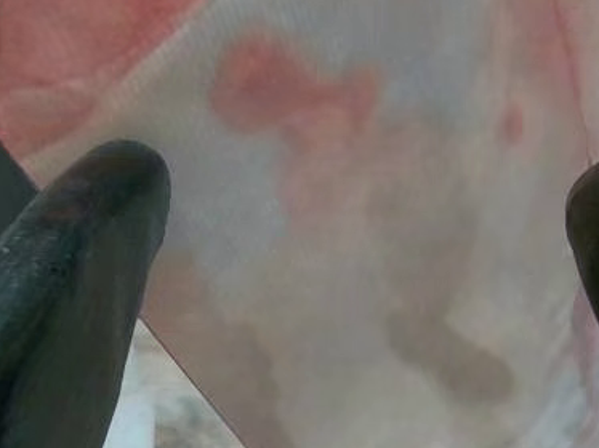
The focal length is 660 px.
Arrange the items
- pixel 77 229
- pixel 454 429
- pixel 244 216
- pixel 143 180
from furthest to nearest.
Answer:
pixel 454 429
pixel 244 216
pixel 143 180
pixel 77 229

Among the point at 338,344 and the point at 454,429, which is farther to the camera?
the point at 454,429

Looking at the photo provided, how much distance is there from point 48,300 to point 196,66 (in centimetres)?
6.2

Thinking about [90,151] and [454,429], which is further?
[454,429]

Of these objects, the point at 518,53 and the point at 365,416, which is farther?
the point at 365,416

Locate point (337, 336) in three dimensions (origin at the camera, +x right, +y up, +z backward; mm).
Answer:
(10, -30, -178)

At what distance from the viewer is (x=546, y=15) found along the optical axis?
164mm

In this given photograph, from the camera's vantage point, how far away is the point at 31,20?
0.316 feet

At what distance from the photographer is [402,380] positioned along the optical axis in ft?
0.69

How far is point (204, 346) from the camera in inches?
5.92

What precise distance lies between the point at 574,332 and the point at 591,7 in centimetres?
14.8

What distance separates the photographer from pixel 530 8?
0.16 m

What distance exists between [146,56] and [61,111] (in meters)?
0.02

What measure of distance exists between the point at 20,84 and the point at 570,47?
0.475 ft

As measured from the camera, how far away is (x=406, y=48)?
0.461 feet

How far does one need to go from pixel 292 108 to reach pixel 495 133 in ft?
0.23

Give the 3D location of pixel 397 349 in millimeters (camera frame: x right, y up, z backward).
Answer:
(30, -38, -198)

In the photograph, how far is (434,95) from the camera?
15.3 cm

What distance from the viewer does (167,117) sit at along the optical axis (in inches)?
4.56

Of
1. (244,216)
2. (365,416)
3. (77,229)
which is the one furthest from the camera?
(365,416)

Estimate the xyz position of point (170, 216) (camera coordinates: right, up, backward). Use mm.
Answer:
(-25, 1, -126)

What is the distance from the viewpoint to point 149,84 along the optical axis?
0.11 meters

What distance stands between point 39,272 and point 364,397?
152 millimetres
